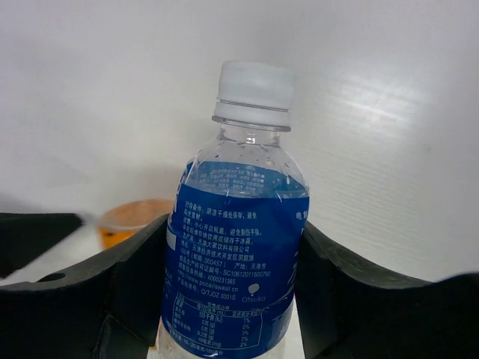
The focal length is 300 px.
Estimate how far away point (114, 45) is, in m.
0.25
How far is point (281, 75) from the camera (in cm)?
11.0
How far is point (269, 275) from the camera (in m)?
0.10
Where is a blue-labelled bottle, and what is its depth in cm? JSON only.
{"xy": [239, 247], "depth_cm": 10.0}
